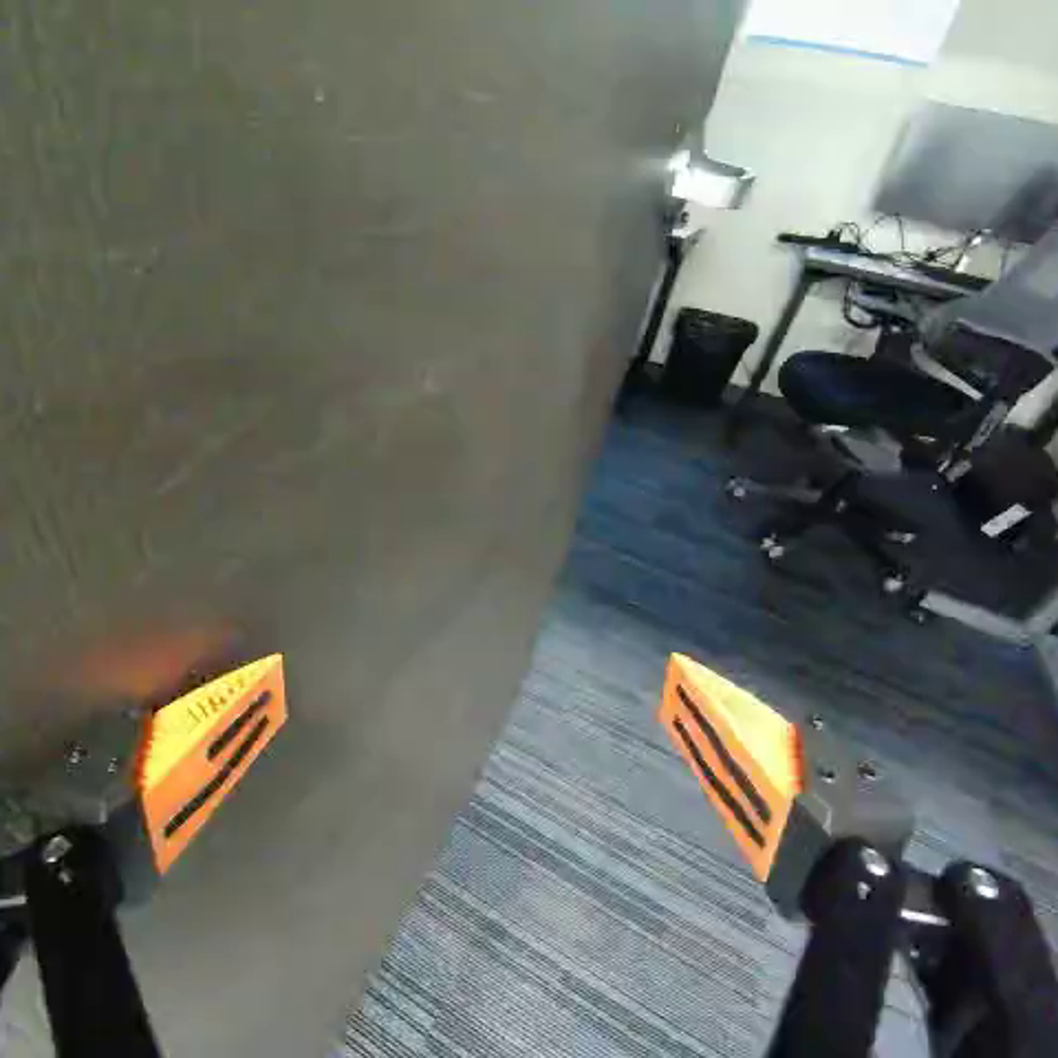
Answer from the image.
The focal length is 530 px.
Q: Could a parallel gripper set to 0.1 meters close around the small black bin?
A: nope
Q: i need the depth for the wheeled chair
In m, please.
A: 1.50 meters
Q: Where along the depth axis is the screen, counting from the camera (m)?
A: 1.85 meters
